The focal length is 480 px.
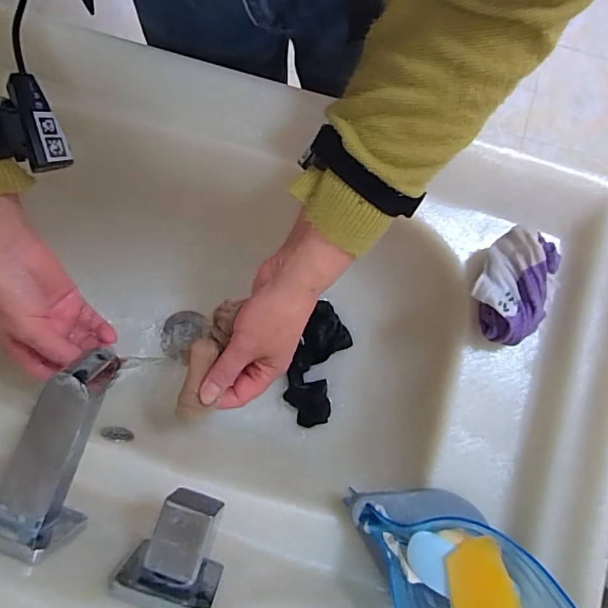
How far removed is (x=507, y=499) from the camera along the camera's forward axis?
396 mm

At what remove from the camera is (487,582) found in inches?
12.89

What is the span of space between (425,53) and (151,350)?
41.0 cm

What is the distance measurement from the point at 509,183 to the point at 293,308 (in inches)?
9.46

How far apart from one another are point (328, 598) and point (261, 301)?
0.222 metres

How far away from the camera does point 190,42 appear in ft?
1.602

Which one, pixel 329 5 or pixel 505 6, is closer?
pixel 505 6

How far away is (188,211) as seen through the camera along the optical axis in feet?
1.744

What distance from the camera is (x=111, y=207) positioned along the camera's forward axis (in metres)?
0.507

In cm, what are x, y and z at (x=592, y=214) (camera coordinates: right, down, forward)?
(25.1, -7.9, 41.9)

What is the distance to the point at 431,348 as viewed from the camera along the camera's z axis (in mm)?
447

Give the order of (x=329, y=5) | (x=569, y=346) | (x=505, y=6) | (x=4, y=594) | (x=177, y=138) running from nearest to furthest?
1. (x=505, y=6)
2. (x=4, y=594)
3. (x=329, y=5)
4. (x=569, y=346)
5. (x=177, y=138)

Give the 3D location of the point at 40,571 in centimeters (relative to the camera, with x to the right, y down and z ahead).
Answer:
(-15.9, 16.0, 29.0)

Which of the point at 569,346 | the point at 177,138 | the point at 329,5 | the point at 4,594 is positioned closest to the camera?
the point at 4,594

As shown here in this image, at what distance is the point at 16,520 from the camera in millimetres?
303

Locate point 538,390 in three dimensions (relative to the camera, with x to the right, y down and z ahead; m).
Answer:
(0.198, 0.072, 0.412)

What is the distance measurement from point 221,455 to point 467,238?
1.034ft

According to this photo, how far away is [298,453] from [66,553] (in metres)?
0.242

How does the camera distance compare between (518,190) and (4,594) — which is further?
(518,190)

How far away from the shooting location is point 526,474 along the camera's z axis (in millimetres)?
396

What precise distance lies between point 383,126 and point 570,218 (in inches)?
9.26

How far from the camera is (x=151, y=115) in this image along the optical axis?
489mm

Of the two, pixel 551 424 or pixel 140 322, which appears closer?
pixel 551 424
